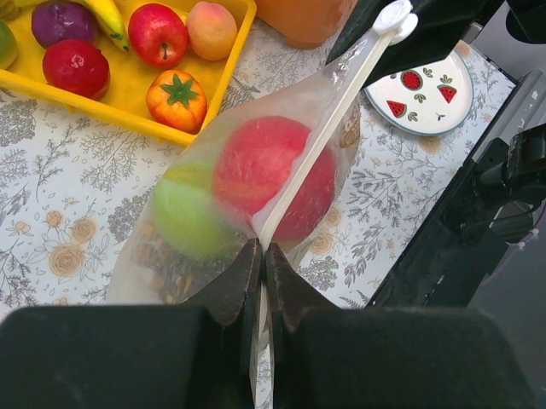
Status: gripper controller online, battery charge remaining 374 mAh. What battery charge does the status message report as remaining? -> The status message reports a remaining battery charge of 374 mAh.
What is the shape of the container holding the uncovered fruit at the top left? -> The container appears to be rectangular with rounded corners.
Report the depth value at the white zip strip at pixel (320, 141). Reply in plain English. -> Depth: 0.136 meters.
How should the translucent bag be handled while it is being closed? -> Hold the bag gently but securely along its closure strip so that it neither tears nor spills its contents.
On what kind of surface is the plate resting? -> On a floral-patterned tablecloth
